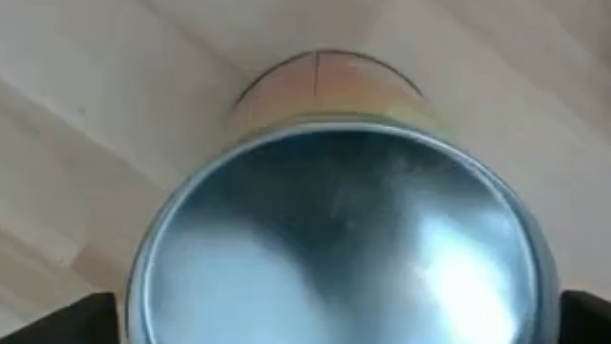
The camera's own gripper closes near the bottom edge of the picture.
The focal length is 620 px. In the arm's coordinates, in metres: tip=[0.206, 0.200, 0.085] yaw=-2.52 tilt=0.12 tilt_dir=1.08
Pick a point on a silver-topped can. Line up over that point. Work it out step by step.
Silver-topped can: at (341, 320)
Where the gripper would land: (353, 325)
Gap right in the image ≈ -0.003 m
Gap up in the image ≈ 0.007 m
Image right, in the arm's axes = (cos(yaw), sin(yaw)) = (cos(-2.52), sin(-2.52)) = (-0.813, -0.582)
Image up, in the arm's axes = (-sin(yaw), cos(yaw)) = (0.582, -0.813)
Move = gap right × image right + gap up × image up = -0.003 × (-0.813, -0.582) + 0.007 × (0.582, -0.813) = (0.007, -0.004) m
Goal = tip + move = (0.206, 0.200) + (0.007, -0.004) = (0.213, 0.196) m
Distance to move = √(0.007² + (-0.004)²) = 0.008 m
Lined up to begin with (within 0.02 m)? 0.008 < 0.02, so yes
